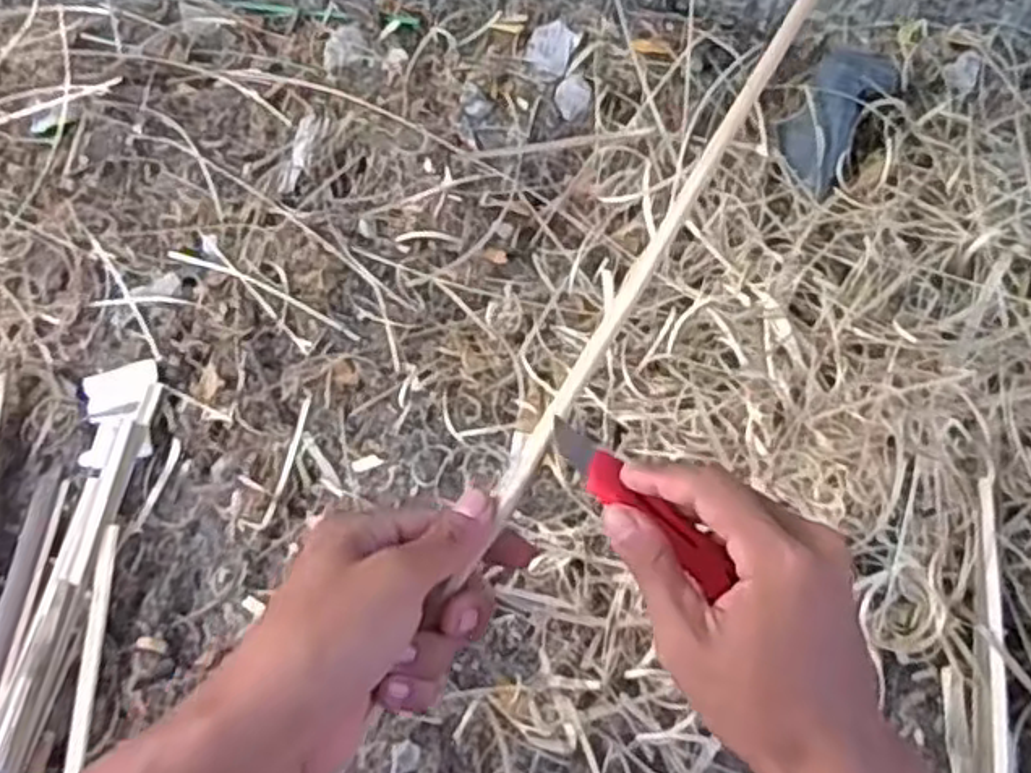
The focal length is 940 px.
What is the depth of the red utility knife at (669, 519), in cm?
40.3
